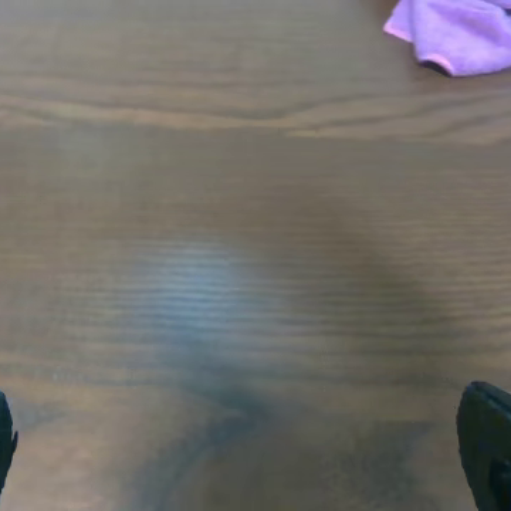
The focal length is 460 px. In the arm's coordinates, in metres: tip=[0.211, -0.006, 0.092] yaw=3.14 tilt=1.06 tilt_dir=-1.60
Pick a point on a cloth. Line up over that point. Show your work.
Cloth: at (473, 36)
Spot straight below the gripper: (211, 498)
Gap right in the picture ≈ 0.190 m
Gap up in the picture ≈ 0.307 m
Picture right, in the arm's axes = (cos(yaw), sin(yaw)) = (cos(3.14), sin(3.14)) = (-1.000, 0.002)
Picture up, in the arm's axes = (-sin(yaw), cos(yaw)) = (-0.002, -1.000)
Move = gap right × picture right + gap up × picture up = 0.190 × (-1.000, 0.002) + 0.307 × (-0.002, -1.000) = (-0.191, -0.307) m
Goal = tip + move = (0.211, -0.006) + (-0.191, -0.307) = (0.020, -0.313) m
Distance to move = √((-0.191)² + (-0.307)²) = 0.362 m
Already lined up (within 0.02 m)? 0.362 ≥ 0.02, so no
